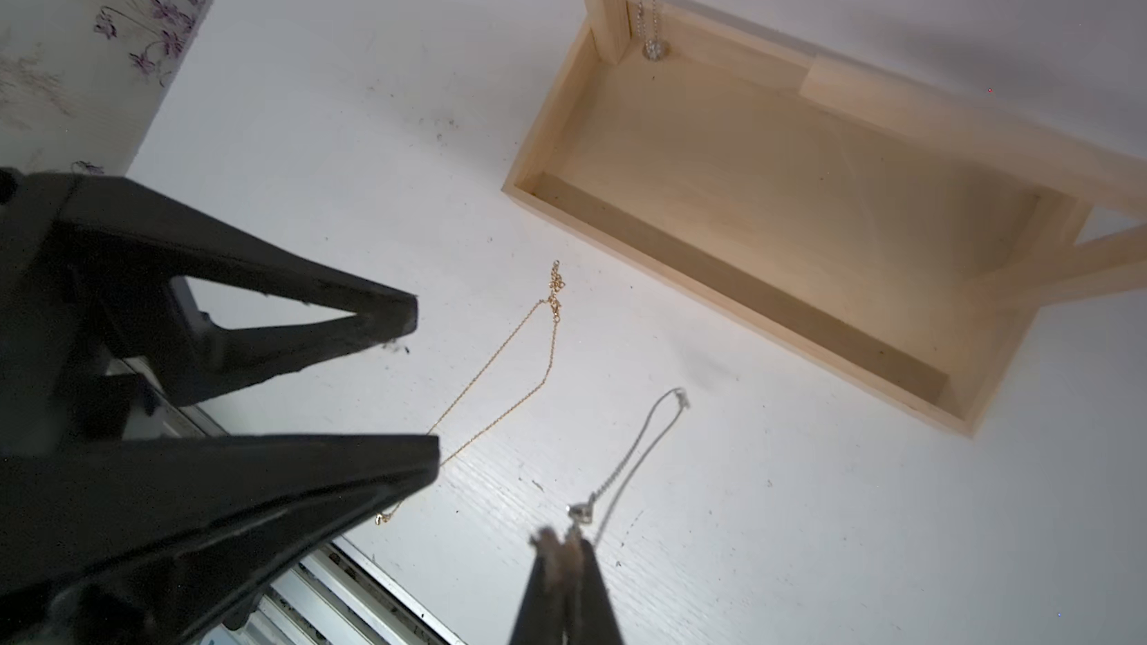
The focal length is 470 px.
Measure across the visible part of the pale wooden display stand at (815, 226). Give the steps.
Real span ~ 14.4 cm
Edges: (764, 333), (890, 75)
Span in the image = sqrt((890 - 764)**2 + (333 - 75)**2) = 287 px
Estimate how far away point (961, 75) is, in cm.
29.5
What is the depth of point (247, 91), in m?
0.43
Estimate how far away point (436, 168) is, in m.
0.37
